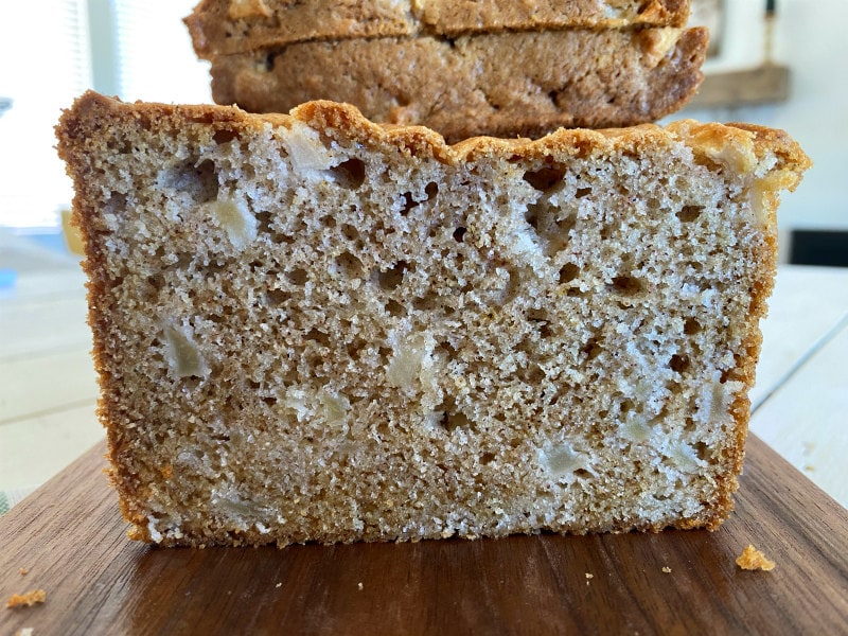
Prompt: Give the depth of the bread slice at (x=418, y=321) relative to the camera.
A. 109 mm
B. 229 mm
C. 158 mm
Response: C

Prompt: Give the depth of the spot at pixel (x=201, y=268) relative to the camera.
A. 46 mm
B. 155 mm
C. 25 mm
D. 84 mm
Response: B

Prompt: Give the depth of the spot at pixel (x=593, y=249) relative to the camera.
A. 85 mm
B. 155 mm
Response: B

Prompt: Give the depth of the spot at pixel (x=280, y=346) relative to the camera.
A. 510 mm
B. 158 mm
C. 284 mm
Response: B

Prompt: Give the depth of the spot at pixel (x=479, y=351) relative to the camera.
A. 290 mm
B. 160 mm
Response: B

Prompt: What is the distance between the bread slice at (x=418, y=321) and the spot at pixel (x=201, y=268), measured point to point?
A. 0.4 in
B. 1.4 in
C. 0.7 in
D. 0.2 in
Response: B

